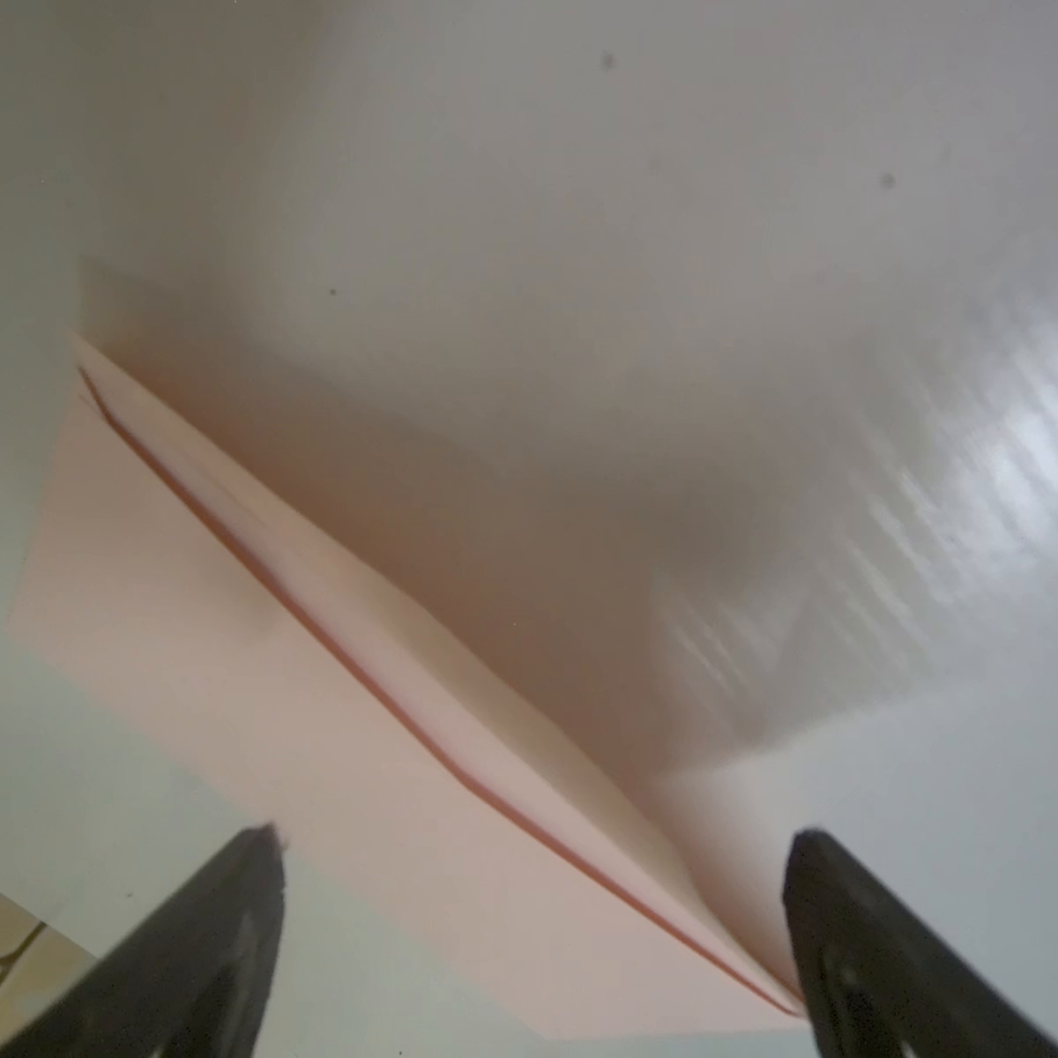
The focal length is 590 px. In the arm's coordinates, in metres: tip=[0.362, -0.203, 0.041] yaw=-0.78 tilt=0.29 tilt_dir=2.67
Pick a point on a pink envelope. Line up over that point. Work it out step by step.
Pink envelope: pixel (192, 600)
Spot straight below the gripper: (570, 722)
Offset right in the picture ≈ -0.088 m
Offset up in the picture ≈ 0.010 m
Picture right, in the arm's axes = (cos(yaw), sin(yaw)) = (cos(-0.78), sin(-0.78)) = (0.711, -0.703)
Picture up, in the arm's axes = (-sin(yaw), cos(yaw)) = (0.703, 0.711)
Move = offset right * picture right + offset up * picture up = -0.088 * (0.711, -0.703) + 0.010 * (0.703, 0.711) = (-0.056, 0.069) m
Goal = tip + move = (0.362, -0.203) + (-0.056, 0.069) = (0.306, -0.134) m
Length of the move = sqrt((-0.056)^2 + 0.069^2) = 0.089 m
Lined up before moving (within 0.02 m)? 0.089 >= 0.02, so no
